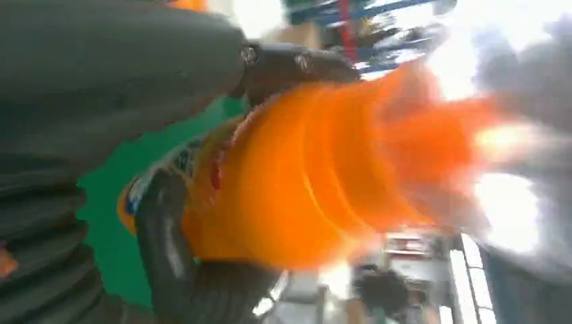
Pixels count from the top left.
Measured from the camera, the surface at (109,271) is 37 cm away.
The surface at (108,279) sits 37 cm from the camera.
